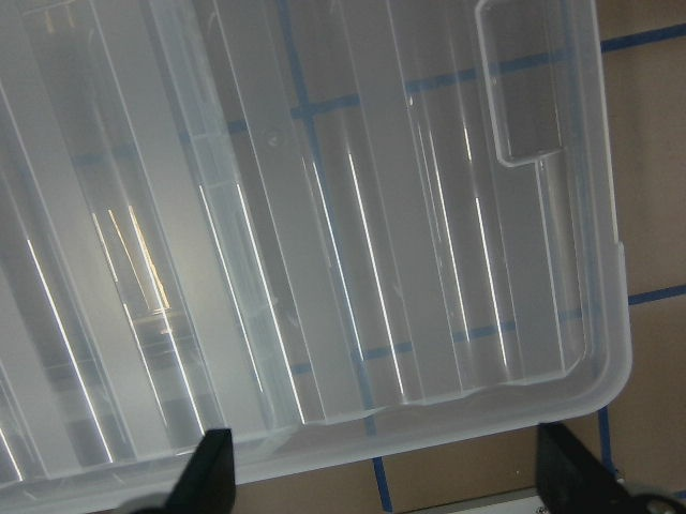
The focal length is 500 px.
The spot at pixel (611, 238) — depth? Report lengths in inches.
10.8 in
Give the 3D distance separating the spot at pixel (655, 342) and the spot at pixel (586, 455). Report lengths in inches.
18.0 in
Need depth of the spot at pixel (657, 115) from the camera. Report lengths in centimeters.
44.6 cm
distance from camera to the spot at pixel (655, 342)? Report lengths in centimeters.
50.2 cm
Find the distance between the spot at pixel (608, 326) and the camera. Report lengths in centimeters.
28.5 cm
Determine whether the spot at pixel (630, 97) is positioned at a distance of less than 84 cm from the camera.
Yes
